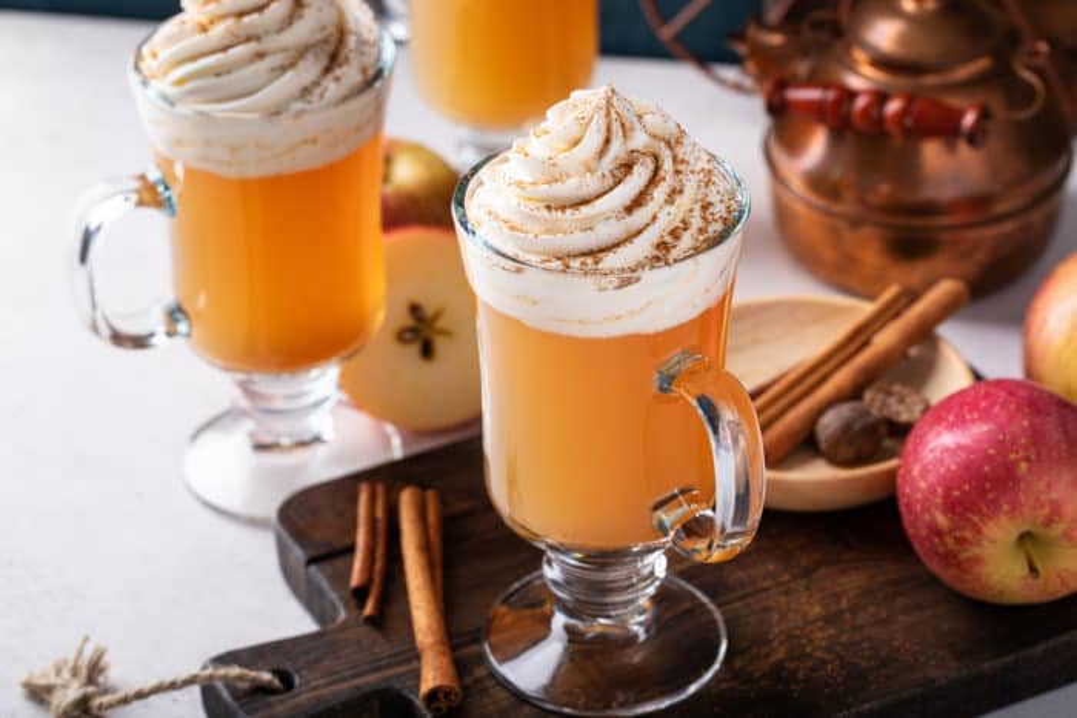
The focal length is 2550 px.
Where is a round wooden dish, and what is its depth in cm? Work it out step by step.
Pixel: (797, 343)
Endpoints: (779, 297), (877, 497)
Apparent size = sqrt((877 - 779)^2 + (497 - 297)^2) = 223 px
True size ≈ 7.0 cm
Depth = focal length * true size / apparent size = 2550 * 7.0 / 223 = 80.0 cm
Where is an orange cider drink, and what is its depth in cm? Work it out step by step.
Pixel: (590, 428)
Endpoints: (488, 489), (722, 345)
Apparent size = sqrt((722 - 488)^2 + (489 - 345)^2) = 275 px
True size ≈ 7.1 cm
Depth = focal length * true size / apparent size = 2550 * 7.1 / 275 = 65.8 cm
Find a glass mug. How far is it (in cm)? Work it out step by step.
Pixel: (260, 288)
Endpoints: (256, 117), (270, 514)
Apparent size = sqrt((270 - 256)^2 + (514 - 117)^2) = 397 px
True size ≈ 11.6 cm
Depth = focal length * true size / apparent size = 2550 * 11.6 / 397 = 74.5 cm
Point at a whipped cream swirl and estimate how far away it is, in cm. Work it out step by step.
Pixel: (602, 220)
Endpoints: (457, 229), (746, 211)
Apparent size = sqrt((746 - 457)^2 + (229 - 211)^2) = 290 px
True size ≈ 7.2 cm
Depth = focal length * true size / apparent size = 2550 * 7.2 / 290 = 63.3 cm
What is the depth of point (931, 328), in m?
0.791
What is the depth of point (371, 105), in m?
0.726
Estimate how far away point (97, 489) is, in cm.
77.8
